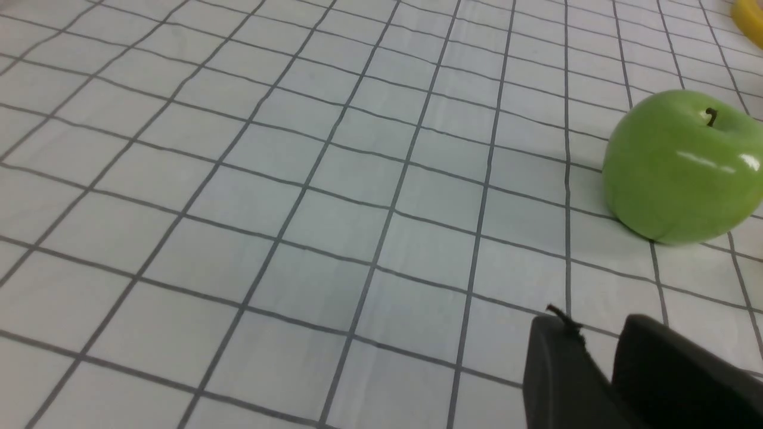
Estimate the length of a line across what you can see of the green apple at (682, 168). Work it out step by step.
Real size ≈ 8.0 cm
Endpoints: (682, 90), (682, 243)
Size in the image = 243 − 90 = 153 px
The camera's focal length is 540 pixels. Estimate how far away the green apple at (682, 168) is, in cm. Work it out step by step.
Distance from the camera = focal length × real size ÷ size in the image = 540 × 8.0 ÷ 153 = 28.2 cm
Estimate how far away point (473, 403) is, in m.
0.214
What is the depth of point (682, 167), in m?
0.263
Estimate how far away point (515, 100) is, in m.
0.371
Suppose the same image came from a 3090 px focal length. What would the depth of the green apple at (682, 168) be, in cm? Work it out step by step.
Distance from the camera = focal length × real size ÷ size in the image = 3090 × 8.0 ÷ 153 = 161.6 cm
